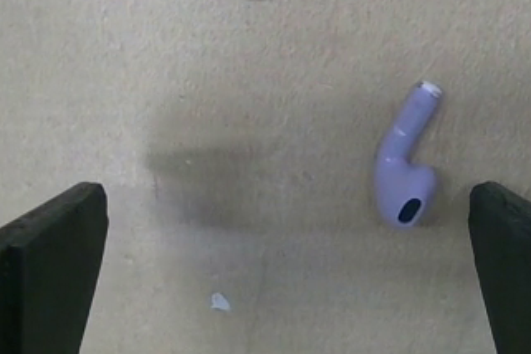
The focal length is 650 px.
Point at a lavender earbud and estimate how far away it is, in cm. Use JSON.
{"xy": [404, 186], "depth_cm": 15.2}
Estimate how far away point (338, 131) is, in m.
0.15
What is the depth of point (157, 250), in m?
0.17
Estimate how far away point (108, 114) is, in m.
0.16
